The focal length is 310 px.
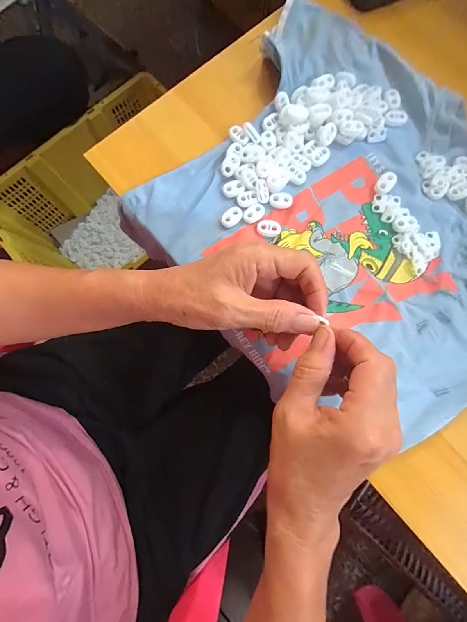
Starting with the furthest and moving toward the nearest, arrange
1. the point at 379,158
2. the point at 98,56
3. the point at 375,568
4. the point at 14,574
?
the point at 98,56, the point at 375,568, the point at 379,158, the point at 14,574

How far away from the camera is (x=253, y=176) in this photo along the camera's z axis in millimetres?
294

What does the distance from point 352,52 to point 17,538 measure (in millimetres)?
526

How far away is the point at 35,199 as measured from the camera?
71.7cm

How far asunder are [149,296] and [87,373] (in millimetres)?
226

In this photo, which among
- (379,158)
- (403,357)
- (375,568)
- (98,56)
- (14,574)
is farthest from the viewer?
(98,56)

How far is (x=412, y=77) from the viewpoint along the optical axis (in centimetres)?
31.0

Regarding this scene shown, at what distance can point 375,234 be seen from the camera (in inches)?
11.62

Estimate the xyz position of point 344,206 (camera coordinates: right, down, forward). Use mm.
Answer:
(109, -103, 300)

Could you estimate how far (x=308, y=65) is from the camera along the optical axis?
1.042 ft

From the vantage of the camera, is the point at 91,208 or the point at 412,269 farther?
the point at 91,208

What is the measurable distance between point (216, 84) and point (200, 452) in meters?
0.43

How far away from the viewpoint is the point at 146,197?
302mm

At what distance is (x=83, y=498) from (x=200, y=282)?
0.25 meters

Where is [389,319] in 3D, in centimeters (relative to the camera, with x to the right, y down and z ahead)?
(14.2, 0.8, 27.8)

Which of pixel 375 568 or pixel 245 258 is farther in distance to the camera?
pixel 375 568

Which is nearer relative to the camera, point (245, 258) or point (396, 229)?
point (245, 258)

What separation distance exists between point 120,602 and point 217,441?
177 millimetres

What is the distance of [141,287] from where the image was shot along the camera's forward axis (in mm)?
230

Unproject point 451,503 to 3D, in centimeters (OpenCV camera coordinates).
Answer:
(18.7, 16.6, 26.2)

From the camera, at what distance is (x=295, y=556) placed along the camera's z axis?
190 mm

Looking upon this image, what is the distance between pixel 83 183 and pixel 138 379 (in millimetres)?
616

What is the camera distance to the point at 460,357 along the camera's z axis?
0.881 ft
